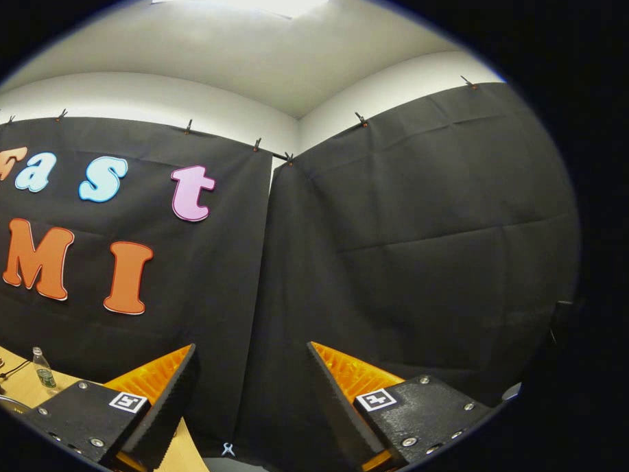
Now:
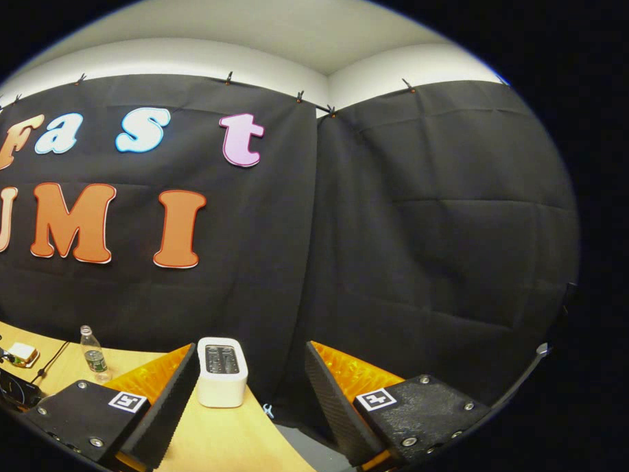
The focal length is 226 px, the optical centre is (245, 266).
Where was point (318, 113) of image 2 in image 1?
[275, 162]
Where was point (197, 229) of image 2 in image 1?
[144, 280]
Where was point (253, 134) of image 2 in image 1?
[203, 188]
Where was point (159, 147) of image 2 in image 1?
[114, 199]
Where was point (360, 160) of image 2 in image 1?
[310, 209]
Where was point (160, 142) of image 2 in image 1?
[116, 193]
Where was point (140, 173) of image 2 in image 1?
[97, 222]
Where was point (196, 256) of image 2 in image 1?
[143, 305]
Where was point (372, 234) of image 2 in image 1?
[317, 286]
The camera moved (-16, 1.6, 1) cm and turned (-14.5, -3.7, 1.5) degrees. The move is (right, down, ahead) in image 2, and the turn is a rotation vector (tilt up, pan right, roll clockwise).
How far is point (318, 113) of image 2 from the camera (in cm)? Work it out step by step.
Same point in image 1: (275, 162)
Lens distortion: too large to triangulate
Depth by eye ~ 86.5 cm
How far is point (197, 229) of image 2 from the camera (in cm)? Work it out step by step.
Same point in image 1: (144, 280)
Lens distortion: too large to triangulate
Depth by eye ~ 79.6 cm
